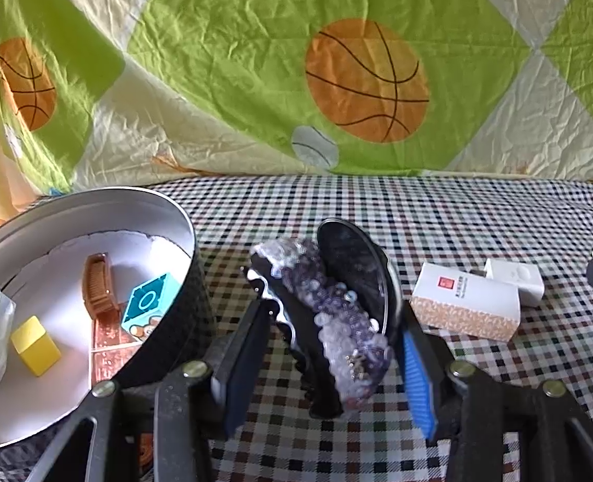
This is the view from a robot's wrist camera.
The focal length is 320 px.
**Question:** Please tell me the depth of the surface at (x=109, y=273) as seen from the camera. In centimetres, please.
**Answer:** approx. 21.1 cm

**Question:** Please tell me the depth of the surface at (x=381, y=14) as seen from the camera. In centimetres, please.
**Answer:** approx. 28.4 cm

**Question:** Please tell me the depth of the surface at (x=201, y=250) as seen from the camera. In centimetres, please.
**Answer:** approx. 29.2 cm

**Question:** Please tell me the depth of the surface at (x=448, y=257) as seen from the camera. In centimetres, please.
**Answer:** approx. 26.4 cm

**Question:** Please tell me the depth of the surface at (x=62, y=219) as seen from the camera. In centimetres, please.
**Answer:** approx. 26.2 cm

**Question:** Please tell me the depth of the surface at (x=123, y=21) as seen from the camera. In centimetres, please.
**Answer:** approx. 28.9 cm

